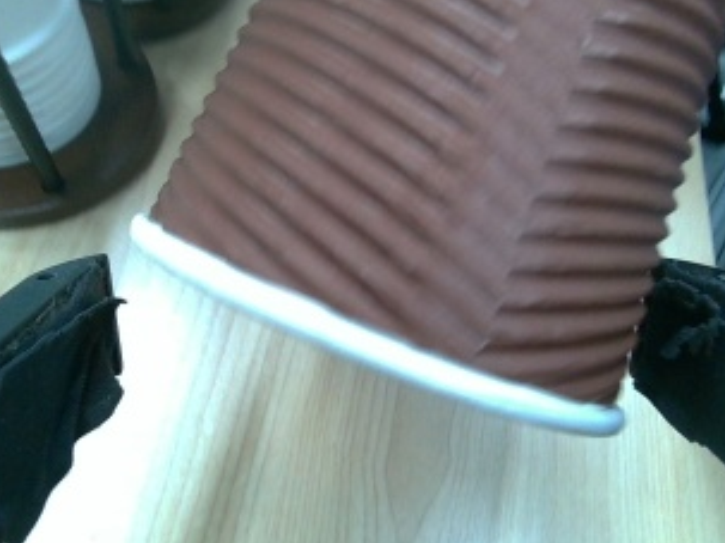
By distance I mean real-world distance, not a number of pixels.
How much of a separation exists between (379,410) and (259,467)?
0.151ft

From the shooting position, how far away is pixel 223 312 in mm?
188

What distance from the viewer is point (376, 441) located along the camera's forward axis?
0.599ft

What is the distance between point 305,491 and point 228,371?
0.048 metres

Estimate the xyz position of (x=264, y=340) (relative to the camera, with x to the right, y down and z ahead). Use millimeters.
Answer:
(-36, 25, 188)

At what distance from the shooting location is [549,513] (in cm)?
18.7

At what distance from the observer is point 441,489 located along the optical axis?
18.1cm

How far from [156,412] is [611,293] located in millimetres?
155

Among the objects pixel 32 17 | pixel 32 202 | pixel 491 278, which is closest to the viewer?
pixel 491 278

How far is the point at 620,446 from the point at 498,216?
0.613 feet

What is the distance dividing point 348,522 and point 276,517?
2.3cm

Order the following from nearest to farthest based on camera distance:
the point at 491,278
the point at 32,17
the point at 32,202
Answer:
the point at 491,278
the point at 32,17
the point at 32,202

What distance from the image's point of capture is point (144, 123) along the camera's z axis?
201mm

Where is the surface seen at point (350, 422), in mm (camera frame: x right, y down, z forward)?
(-5, 53, 183)

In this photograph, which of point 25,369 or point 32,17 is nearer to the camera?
point 25,369

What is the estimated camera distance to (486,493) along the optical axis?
18.4cm

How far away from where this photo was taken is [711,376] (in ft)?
0.219

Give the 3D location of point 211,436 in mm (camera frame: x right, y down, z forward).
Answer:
(-51, 55, 170)

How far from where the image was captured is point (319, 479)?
173 mm

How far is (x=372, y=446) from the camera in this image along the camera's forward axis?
0.596 ft

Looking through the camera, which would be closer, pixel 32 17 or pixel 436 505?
pixel 32 17

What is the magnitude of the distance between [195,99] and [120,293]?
95 mm

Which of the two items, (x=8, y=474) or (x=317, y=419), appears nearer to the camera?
(x=8, y=474)
